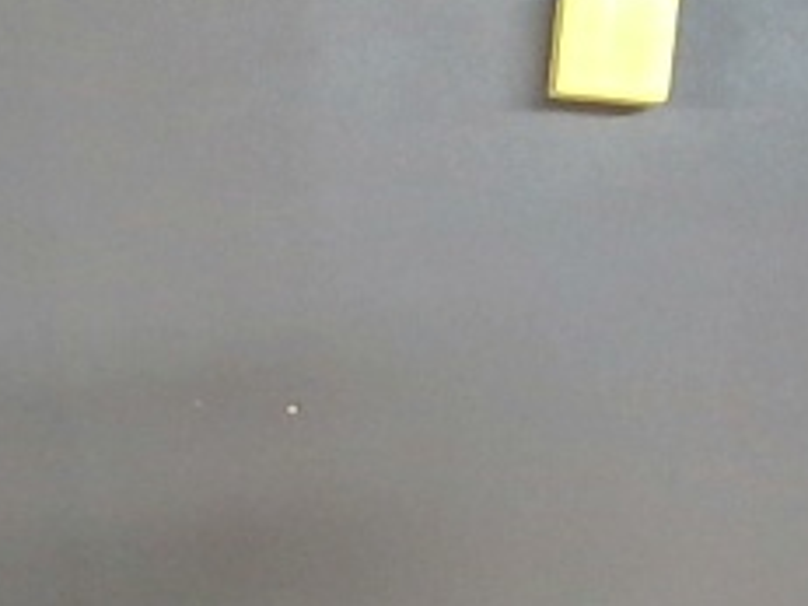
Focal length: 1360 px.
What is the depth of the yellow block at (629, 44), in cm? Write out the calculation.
True span ~ 5.1 cm
Edge pixels: (553, 37), (671, 48)
Span in the image = sqrt((671 - 553)**2 + (48 - 37)**2) = 119 px
Distance from the camera = focal length * true span / span in the image = 1360 * 5.1 / 119 = 58.3 cm
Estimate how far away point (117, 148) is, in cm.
63.2
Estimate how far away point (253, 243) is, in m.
0.637
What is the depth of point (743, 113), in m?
0.628
